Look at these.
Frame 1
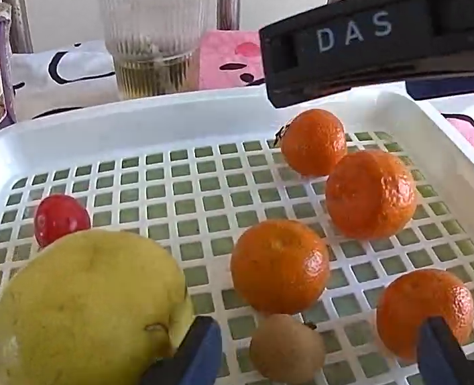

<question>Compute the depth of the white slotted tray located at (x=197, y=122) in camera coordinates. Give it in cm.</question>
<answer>Approximately 26.5 cm</answer>
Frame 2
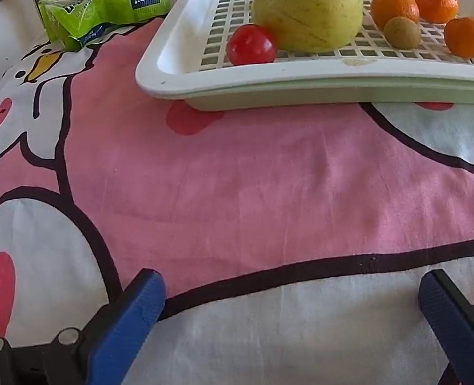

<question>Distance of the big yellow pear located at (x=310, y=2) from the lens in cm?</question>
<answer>Approximately 13.9 cm</answer>
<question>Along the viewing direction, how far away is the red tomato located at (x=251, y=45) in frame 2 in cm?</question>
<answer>Approximately 15.8 cm</answer>
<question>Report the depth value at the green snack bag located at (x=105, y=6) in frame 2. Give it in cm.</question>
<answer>Approximately 24.7 cm</answer>
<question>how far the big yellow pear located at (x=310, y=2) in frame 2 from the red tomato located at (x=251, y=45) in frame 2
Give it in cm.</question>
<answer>Approximately 4.1 cm</answer>
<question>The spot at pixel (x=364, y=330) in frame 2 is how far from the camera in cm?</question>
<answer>Approximately 9.6 cm</answer>
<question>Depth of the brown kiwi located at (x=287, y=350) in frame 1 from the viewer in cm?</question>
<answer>Approximately 13.8 cm</answer>
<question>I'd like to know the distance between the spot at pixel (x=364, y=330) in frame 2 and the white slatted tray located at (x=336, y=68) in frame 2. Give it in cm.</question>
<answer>Approximately 11.3 cm</answer>
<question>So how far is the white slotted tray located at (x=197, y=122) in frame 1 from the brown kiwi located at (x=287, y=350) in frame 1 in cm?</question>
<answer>Approximately 16.8 cm</answer>
